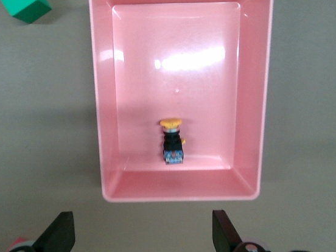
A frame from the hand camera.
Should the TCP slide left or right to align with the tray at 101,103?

The answer is left.

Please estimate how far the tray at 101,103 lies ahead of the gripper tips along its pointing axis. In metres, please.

0.198 metres ahead.

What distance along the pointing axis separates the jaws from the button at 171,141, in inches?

Around 10.0 inches to go.

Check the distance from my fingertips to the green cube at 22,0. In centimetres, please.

The green cube at 22,0 is 36.7 centimetres away.

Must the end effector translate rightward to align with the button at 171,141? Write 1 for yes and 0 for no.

1

